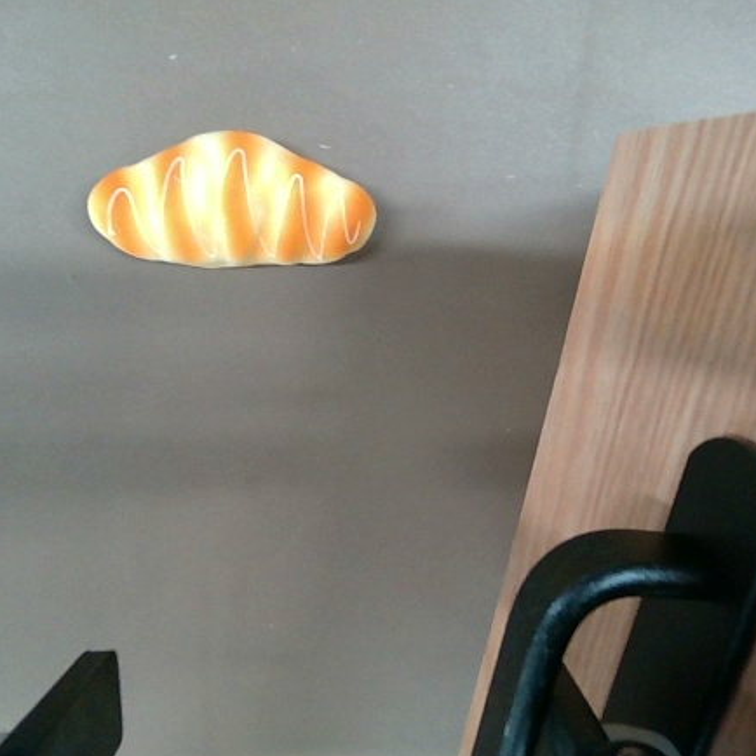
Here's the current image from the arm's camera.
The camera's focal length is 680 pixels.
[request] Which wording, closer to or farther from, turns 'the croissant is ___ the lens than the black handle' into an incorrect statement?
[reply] closer to
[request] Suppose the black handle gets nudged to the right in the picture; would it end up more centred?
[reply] no
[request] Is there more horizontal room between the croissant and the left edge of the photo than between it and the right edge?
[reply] no
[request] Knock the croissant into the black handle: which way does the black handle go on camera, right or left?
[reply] right
